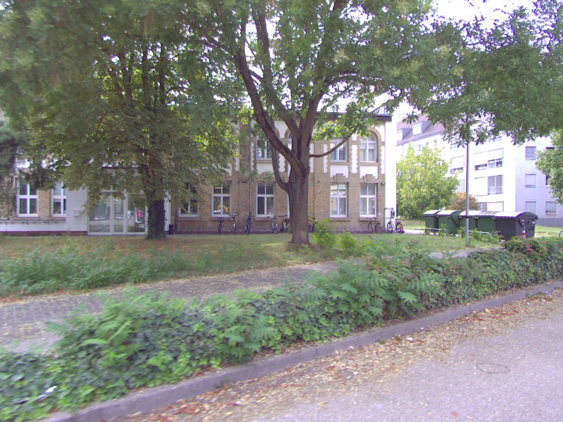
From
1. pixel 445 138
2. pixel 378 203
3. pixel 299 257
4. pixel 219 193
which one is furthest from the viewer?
pixel 378 203

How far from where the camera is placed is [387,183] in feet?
87.0

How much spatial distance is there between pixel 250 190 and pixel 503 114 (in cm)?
1912

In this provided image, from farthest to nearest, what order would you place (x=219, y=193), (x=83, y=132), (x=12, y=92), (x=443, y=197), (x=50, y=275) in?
(x=443, y=197) > (x=219, y=193) > (x=83, y=132) > (x=50, y=275) > (x=12, y=92)

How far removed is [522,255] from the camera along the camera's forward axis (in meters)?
7.04

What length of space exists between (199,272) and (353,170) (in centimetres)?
2013

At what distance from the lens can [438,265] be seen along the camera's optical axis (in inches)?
214

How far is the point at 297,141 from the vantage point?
12.0m

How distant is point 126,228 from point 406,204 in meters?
30.0

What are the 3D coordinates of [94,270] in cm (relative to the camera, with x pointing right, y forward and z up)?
(-336, 660, -103)

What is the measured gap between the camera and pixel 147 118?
12242 millimetres

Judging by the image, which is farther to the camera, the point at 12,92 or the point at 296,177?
the point at 296,177

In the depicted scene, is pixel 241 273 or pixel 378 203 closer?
pixel 241 273

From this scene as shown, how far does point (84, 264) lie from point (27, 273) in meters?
0.97

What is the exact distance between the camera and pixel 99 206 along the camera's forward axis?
22809mm

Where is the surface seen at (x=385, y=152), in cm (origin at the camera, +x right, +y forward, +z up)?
(706, 2652, 384)

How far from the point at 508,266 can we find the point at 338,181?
66.2 ft

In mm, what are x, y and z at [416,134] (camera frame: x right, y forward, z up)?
(21338, 61689, 11736)

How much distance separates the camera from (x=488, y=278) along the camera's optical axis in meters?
6.31

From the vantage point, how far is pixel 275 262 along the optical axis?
8.99m

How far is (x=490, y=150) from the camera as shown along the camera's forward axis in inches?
1902

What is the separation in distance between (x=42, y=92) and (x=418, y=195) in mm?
40184
